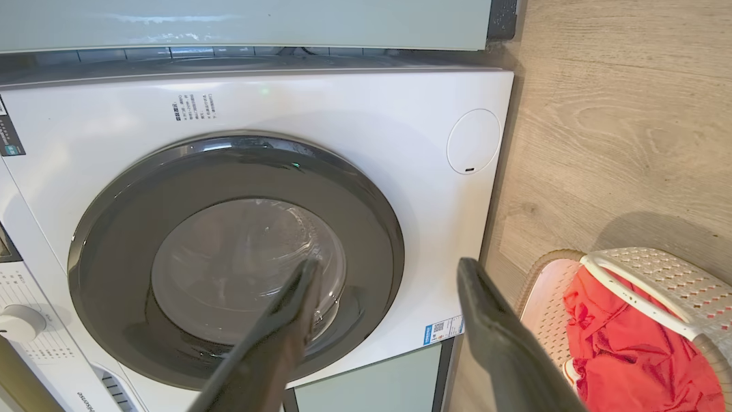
[INFO] the point at 98,406 distance from lens: 0.602 m.
[INFO] more remote of the point at 689,307 and the point at 726,31: The point at 726,31.
[INFO] depth reading for the point at 375,282: 0.613 m.
